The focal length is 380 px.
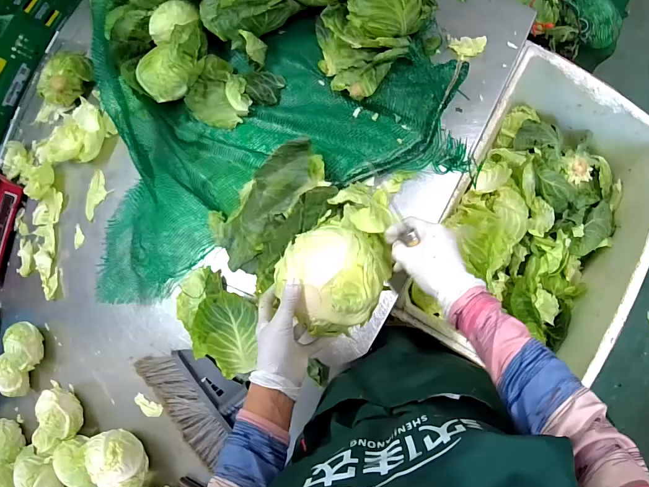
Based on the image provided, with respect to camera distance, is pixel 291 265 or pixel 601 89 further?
pixel 601 89

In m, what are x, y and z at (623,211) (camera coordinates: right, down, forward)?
(0.740, -0.106, 0.735)

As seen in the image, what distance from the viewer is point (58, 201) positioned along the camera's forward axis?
727mm

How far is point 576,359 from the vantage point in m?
0.60

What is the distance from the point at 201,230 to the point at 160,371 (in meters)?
0.25

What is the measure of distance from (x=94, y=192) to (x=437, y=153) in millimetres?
698

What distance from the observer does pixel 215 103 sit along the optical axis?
0.68m

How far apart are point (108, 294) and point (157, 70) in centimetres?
41.9

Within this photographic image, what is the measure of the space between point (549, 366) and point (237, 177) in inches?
20.44

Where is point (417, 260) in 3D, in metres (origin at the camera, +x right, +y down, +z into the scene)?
(0.105, 0.018, 0.426)

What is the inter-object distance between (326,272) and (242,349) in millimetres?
245

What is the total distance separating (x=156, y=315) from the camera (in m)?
0.65

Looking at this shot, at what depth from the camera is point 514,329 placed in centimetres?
34.6

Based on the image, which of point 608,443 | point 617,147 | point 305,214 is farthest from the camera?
point 617,147

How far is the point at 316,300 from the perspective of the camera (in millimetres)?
444

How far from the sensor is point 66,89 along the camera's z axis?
0.74m

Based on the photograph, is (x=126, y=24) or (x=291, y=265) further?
(x=126, y=24)

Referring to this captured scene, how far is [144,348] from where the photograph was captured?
0.65m

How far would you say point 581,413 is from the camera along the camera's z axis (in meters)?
0.26

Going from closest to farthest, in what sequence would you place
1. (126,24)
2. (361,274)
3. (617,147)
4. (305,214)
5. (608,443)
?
(608,443)
(361,274)
(305,214)
(126,24)
(617,147)

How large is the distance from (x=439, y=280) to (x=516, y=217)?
0.43 metres

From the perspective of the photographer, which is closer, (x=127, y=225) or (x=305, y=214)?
(x=305, y=214)

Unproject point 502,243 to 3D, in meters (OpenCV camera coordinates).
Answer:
(0.346, -0.007, 0.687)
